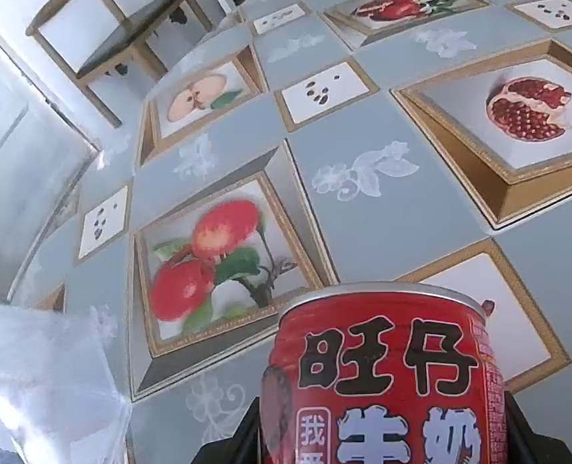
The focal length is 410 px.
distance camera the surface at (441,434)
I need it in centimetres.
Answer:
7.0 cm
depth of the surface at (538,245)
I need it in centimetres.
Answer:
15.1 cm
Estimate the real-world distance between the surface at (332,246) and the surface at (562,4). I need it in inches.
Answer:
11.6 in
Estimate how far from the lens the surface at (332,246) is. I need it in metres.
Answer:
0.201 m
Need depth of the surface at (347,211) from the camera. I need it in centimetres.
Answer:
21.0 cm
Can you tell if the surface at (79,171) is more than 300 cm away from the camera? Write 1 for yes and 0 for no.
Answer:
0
